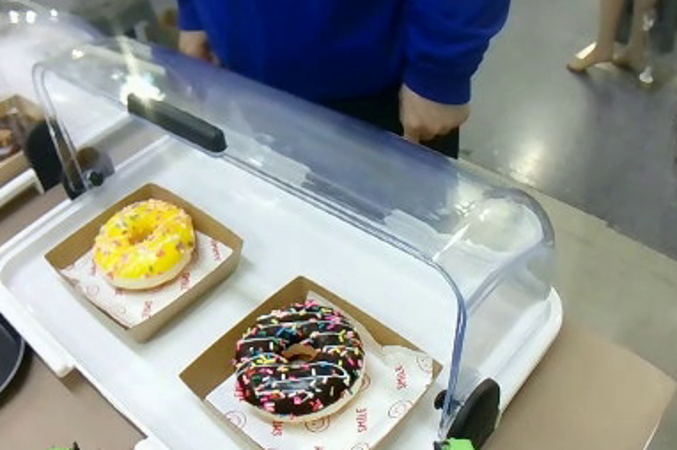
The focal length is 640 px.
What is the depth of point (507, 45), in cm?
266.5
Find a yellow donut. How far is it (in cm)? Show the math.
Location: (144, 243)
Edges: (94, 257), (194, 232)
Apparent size = sqrt((194 - 94)^2 + (257 - 232)^2) = 103 px
Actual size ≈ 9.4 cm
Depth = focal length * actual size / apparent size = 640 * 9.4 / 103 = 58.4 cm
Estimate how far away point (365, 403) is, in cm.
44.5
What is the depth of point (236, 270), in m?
0.562
